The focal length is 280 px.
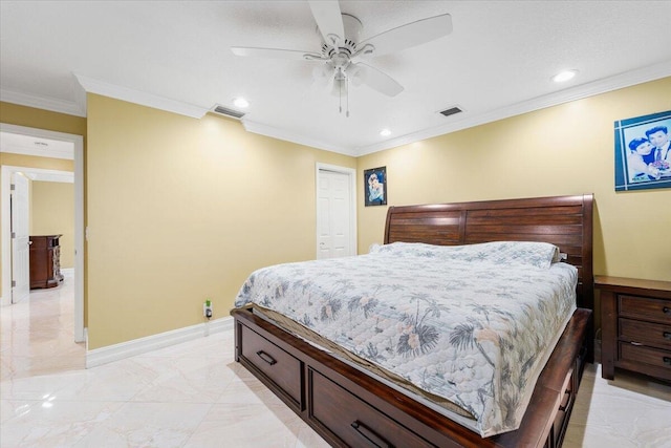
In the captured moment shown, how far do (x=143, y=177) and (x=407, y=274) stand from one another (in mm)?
2750

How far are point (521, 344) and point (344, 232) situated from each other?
3.79 metres

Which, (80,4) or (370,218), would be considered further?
(370,218)

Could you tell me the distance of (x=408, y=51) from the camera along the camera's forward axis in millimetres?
2227

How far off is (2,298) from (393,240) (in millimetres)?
6021

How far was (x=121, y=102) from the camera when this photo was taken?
2.75 meters

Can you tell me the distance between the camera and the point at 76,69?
2.39 m

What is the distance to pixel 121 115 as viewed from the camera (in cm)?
276

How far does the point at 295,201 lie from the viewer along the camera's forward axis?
13.8ft

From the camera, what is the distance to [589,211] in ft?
8.74

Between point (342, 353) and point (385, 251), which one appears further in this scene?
point (385, 251)

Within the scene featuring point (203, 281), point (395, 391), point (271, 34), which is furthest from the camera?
point (203, 281)

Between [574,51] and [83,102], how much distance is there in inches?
175

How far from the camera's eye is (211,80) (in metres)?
2.63

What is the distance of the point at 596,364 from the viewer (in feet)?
8.36

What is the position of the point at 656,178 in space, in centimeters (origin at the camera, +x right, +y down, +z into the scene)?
(276, -39, 243)

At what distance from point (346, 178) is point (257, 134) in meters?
1.80

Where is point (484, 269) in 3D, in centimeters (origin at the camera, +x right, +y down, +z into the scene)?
(128, 39, 243)

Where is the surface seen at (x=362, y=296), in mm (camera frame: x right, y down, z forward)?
(150, 407, 1591)

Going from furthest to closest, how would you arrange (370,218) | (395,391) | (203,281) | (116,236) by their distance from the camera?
(370,218)
(203,281)
(116,236)
(395,391)

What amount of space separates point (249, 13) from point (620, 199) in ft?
11.4

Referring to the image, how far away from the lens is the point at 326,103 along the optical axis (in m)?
3.17

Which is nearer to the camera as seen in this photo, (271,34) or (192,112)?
(271,34)
